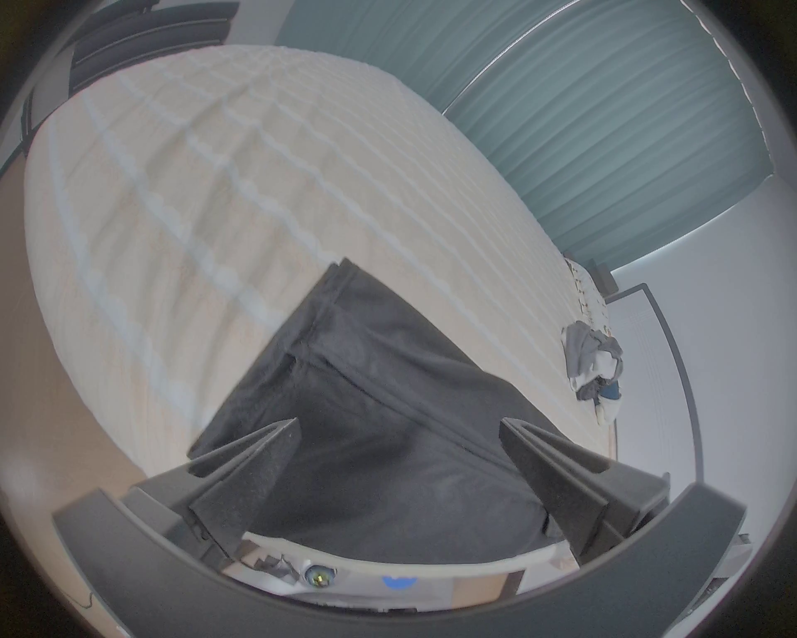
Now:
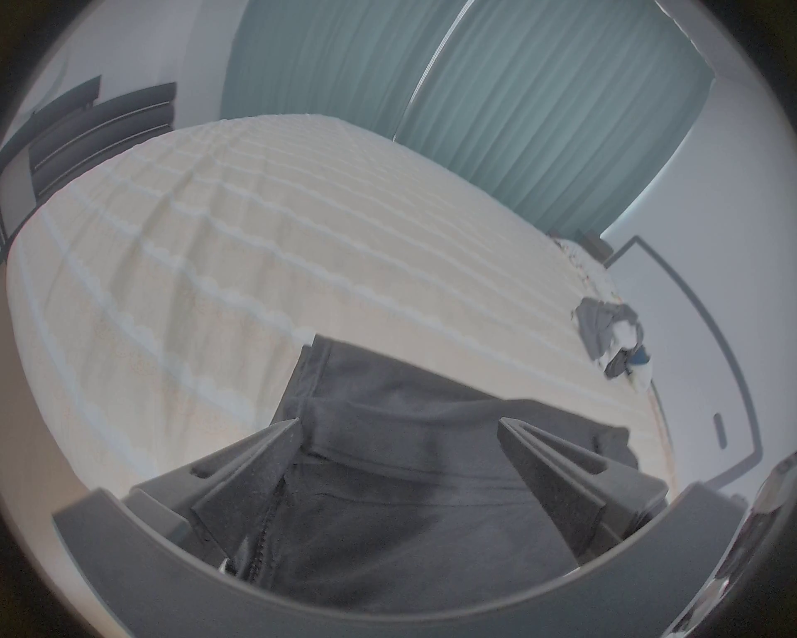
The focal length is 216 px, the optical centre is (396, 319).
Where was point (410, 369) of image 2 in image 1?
[418, 316]
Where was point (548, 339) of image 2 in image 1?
[536, 341]
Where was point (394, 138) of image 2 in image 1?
[443, 113]
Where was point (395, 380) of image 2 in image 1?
[403, 320]
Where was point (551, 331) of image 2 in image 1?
[540, 335]
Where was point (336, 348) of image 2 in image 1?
[360, 274]
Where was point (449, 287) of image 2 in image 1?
[464, 262]
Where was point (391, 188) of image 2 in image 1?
[432, 158]
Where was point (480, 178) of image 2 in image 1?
[515, 178]
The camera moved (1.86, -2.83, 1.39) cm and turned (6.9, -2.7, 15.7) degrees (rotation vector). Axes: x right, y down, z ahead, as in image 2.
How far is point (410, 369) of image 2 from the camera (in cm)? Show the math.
Same point in image 1: (418, 316)
Lens distortion: small
With the camera's turn undone = (418, 316) rotated by (-6.9, 2.7, -15.7) degrees = (430, 335)
Parallax in y = 335 - 369 = -34 px
Pixels from centre = 335 - 319 = 16 px
Depth = (focal length * move down - pixels from centre * move ahead) / parallax = (216 * (-2.83) - 16 * 1.39) / (-34) = (-611.28 - 22.24) / (-34) = -633.52 / (-34) = 18.6 cm
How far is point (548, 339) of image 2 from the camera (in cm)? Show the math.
Same point in image 1: (536, 341)
Lens distortion: too large to triangulate
Estimated depth: about 35.1 cm
